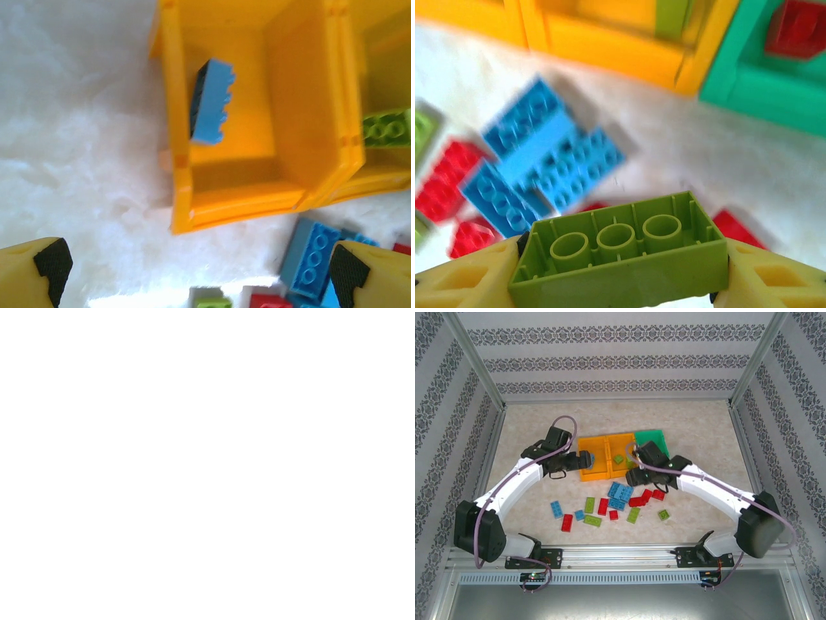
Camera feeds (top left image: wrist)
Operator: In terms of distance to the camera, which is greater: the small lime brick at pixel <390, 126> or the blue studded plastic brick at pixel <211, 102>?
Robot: the small lime brick
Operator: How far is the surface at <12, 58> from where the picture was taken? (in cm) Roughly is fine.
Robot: 19 cm
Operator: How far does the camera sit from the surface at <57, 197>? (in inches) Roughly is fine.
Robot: 8 in
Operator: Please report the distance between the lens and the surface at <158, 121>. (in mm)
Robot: 223 mm
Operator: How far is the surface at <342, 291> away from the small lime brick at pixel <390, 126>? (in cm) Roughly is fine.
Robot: 20 cm
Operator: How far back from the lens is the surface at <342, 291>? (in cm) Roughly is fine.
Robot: 9 cm
